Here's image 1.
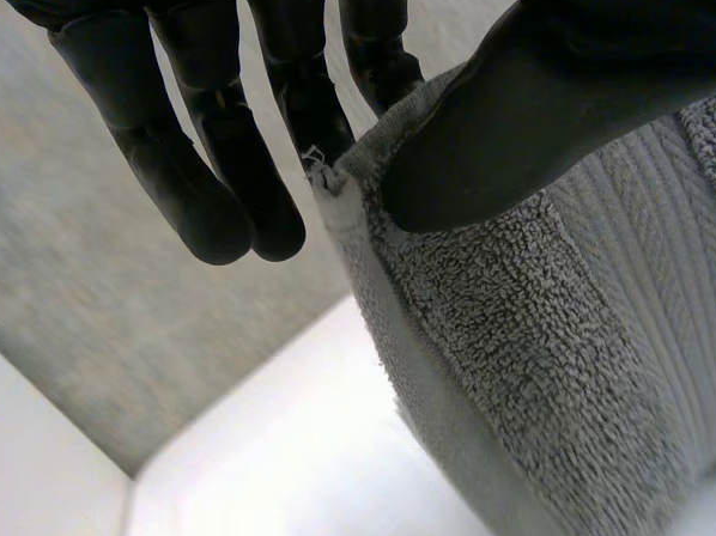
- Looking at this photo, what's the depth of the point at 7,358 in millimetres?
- about 552 mm
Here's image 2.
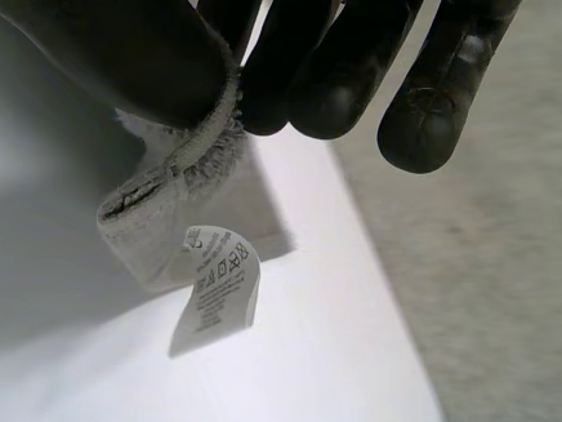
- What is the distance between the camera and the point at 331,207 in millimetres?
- about 621 mm
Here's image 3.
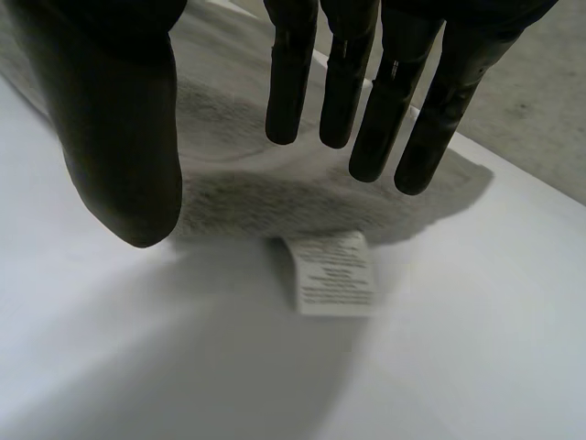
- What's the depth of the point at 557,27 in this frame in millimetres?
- about 494 mm
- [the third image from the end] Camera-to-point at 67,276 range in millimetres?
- about 569 mm
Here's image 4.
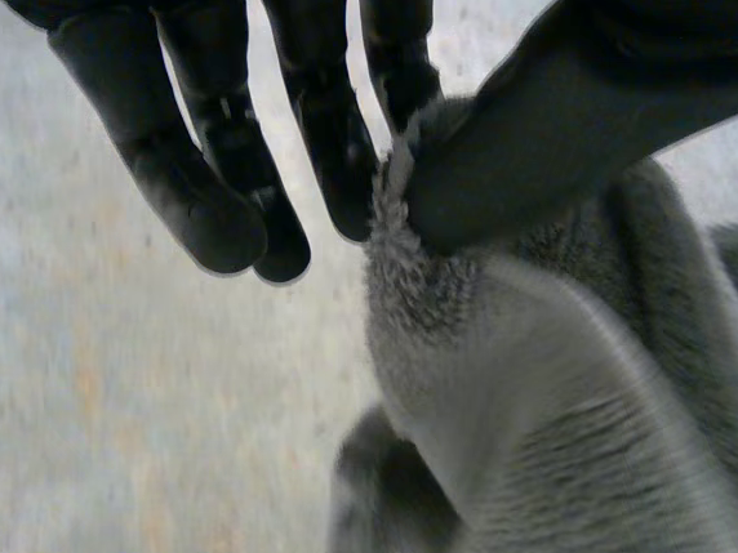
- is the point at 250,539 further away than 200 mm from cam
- yes
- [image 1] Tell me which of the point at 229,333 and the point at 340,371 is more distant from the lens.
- the point at 229,333
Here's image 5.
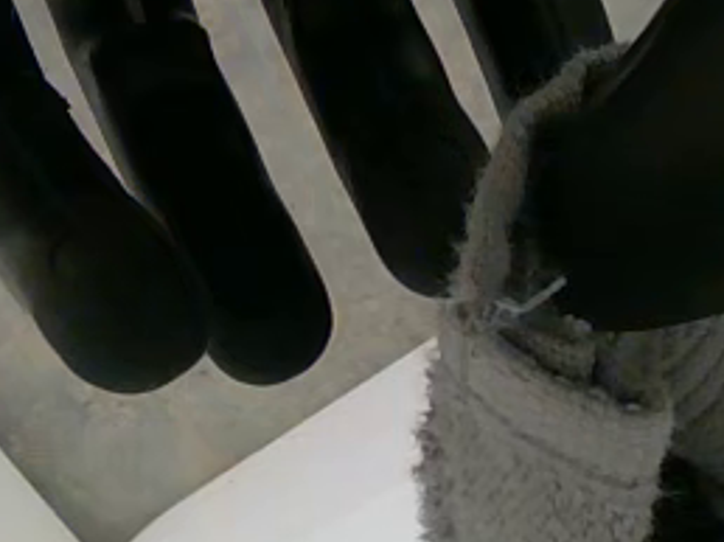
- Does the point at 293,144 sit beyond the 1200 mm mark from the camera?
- no
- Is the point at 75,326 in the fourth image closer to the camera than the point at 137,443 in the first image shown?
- yes
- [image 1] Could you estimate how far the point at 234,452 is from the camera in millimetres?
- about 519 mm
